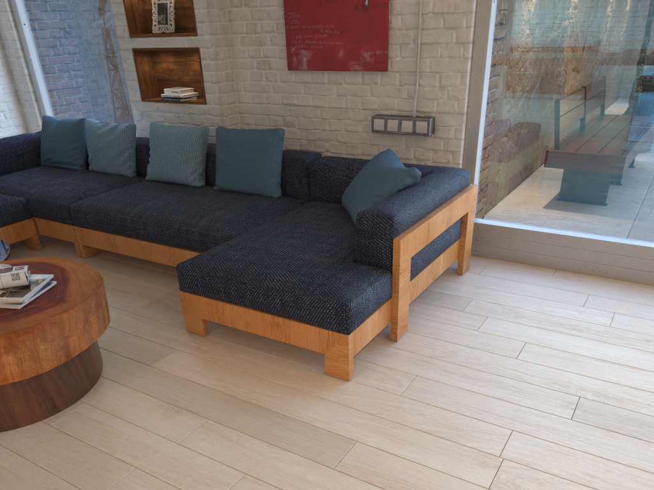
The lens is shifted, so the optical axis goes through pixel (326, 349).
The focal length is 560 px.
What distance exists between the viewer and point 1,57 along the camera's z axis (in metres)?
5.25

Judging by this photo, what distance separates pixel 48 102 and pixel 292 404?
15.6 ft

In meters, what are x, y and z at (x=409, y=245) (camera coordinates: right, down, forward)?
(0.39, -0.48, 2.61)

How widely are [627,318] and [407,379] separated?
132cm

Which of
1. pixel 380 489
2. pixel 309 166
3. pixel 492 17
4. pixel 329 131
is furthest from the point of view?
pixel 329 131

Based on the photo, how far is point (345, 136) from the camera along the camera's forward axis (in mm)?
3805

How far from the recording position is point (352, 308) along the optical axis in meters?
2.34

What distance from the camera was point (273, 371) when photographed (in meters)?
2.60

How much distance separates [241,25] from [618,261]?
293cm

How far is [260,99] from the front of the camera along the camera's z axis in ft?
13.2

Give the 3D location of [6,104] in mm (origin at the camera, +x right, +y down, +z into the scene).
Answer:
(-3098, -2360, 5385)

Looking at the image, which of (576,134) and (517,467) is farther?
(576,134)

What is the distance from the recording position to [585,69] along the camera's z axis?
9.83ft

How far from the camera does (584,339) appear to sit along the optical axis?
2.74 metres

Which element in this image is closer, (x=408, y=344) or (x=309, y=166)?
(x=408, y=344)

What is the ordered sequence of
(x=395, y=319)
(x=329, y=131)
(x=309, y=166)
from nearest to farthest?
(x=395, y=319), (x=309, y=166), (x=329, y=131)

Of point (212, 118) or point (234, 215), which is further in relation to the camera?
point (212, 118)

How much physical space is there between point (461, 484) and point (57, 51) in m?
5.28

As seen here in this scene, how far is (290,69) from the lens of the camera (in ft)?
12.3

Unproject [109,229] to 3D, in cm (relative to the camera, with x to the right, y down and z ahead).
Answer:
(-141, -78, 362)

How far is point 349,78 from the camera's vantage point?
360 centimetres

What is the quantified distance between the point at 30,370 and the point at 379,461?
139cm

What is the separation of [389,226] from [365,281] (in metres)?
0.27
